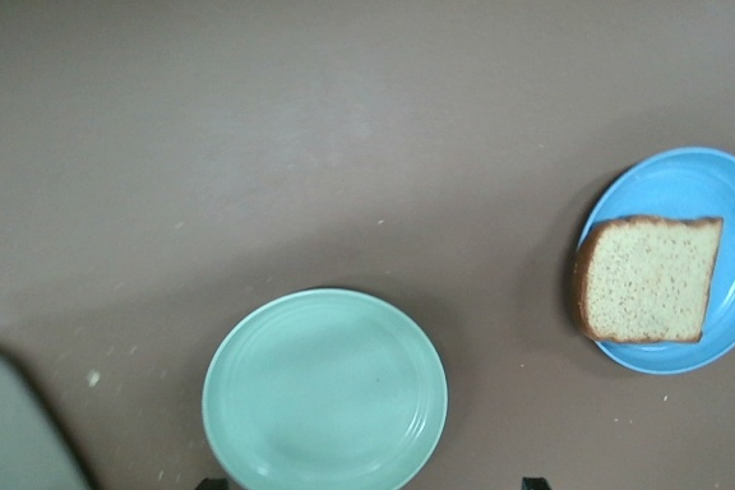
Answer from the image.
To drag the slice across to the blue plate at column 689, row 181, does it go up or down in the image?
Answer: up
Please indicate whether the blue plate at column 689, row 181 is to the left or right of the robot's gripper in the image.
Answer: right
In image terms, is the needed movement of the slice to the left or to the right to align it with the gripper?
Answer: left
